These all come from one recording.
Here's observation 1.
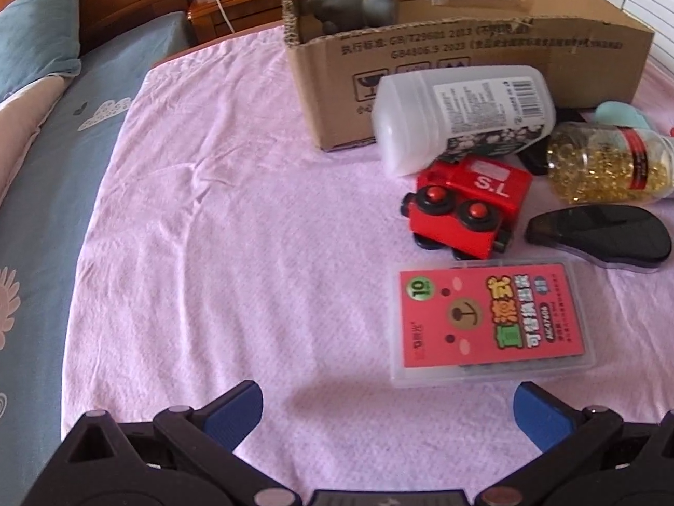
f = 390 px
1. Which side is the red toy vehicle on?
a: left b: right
b
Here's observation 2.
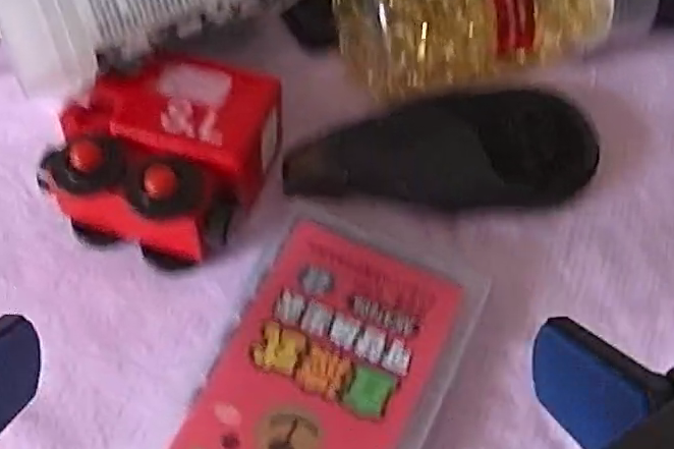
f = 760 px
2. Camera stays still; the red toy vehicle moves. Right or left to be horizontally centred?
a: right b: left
a
